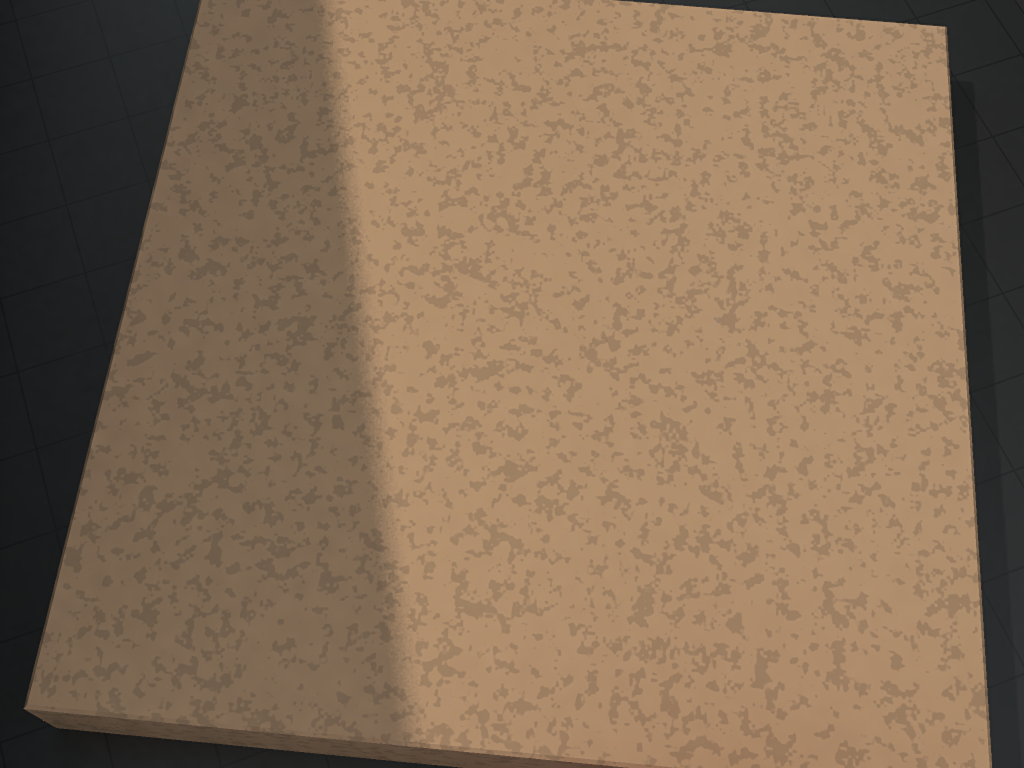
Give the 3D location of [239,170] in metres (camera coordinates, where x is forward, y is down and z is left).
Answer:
(0.316, -0.052, 0.067)

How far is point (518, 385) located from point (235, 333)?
0.217 ft

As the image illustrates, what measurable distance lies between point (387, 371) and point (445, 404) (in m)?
0.02

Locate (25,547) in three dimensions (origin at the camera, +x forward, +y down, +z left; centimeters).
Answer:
(30.0, 3.8, 11.3)

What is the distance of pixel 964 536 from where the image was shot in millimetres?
279

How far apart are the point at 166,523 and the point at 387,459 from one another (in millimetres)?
49

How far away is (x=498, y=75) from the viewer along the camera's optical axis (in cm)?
32.9

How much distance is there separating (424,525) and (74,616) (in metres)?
0.07

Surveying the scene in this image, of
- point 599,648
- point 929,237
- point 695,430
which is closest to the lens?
point 599,648

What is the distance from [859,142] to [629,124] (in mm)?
57

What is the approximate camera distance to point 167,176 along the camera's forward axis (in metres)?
0.32

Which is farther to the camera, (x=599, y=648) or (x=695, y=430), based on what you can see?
(x=695, y=430)

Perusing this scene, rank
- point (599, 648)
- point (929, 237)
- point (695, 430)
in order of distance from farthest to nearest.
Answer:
point (929, 237) > point (695, 430) > point (599, 648)

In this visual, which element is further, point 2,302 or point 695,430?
point 2,302

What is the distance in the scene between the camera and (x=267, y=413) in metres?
0.29

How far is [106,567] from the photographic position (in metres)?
0.27

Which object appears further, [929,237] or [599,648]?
[929,237]

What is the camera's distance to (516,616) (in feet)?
0.89

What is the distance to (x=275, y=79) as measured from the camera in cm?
32.8

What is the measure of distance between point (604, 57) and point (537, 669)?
0.16 meters

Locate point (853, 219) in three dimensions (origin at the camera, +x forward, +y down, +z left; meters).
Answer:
(0.312, -0.040, -0.082)

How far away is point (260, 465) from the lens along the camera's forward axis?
0.28 m

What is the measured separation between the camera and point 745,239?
309mm
